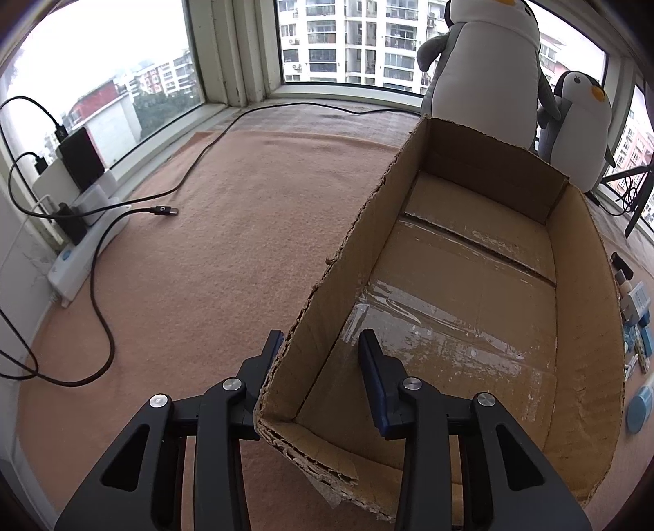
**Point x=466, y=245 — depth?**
17.0 cm

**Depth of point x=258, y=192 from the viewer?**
21.8 cm

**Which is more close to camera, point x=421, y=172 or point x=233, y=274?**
Point x=233, y=274

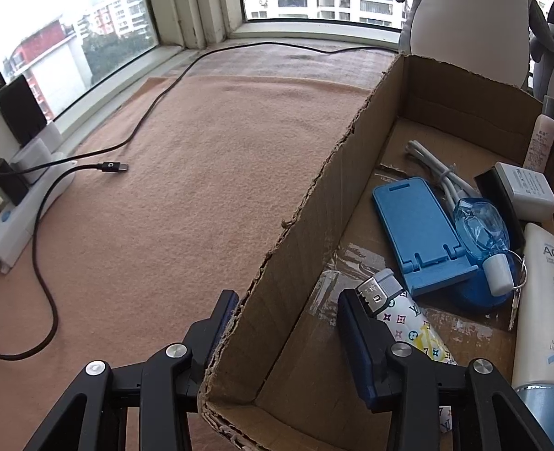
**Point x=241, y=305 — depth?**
7.3 cm

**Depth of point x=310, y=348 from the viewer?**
11.9 cm

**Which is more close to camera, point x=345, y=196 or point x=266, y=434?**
Point x=266, y=434

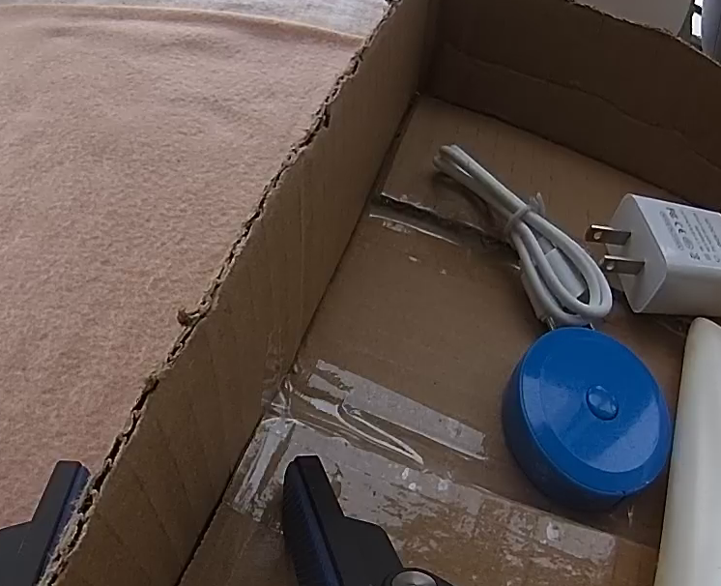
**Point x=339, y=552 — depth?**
9.0 cm

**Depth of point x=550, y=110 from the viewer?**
23.7 cm

